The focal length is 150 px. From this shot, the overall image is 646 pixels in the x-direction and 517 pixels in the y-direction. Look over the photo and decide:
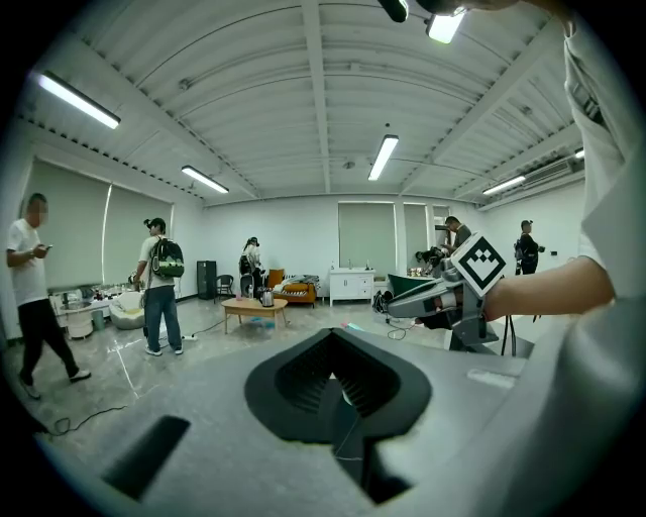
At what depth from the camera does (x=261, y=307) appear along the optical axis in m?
1.925

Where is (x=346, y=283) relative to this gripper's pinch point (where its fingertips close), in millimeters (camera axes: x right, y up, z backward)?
(435, -535, -3223)

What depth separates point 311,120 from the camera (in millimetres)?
1632

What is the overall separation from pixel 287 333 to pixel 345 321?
1009mm

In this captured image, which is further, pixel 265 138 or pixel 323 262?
pixel 323 262

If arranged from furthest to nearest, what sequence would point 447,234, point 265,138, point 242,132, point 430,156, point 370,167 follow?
point 447,234
point 370,167
point 430,156
point 265,138
point 242,132

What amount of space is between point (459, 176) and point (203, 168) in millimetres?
5634

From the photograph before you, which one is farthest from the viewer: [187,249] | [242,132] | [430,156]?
[187,249]

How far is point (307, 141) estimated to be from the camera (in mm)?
2070

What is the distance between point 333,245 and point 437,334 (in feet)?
9.499

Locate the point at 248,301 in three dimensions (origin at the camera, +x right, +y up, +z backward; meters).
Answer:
(-1.196, -0.687, -2.144)

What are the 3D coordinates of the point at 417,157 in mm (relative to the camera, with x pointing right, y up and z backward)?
(1694, 1871, -2307)

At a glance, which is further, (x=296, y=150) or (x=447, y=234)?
(x=447, y=234)

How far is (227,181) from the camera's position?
302.6 cm

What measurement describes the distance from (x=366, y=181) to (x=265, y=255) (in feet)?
10.482

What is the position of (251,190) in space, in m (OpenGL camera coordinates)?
(-1.858, 1.652, -3.390)

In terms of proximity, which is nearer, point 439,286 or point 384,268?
point 439,286

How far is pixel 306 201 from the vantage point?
12.727ft

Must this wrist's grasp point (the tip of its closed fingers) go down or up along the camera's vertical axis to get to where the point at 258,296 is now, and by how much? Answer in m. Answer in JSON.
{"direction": "down", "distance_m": 0.534}

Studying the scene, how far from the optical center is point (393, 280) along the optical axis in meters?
3.491

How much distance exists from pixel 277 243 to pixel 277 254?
29.1cm

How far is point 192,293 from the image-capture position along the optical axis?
342.6 centimetres

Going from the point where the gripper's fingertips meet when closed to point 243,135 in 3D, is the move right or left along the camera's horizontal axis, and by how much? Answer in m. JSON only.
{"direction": "left", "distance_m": 1.240}

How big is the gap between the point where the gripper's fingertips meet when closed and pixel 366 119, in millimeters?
2473

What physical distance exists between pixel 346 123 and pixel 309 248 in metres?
2.807

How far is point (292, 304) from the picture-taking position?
11.342 ft

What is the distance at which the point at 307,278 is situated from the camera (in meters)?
3.519
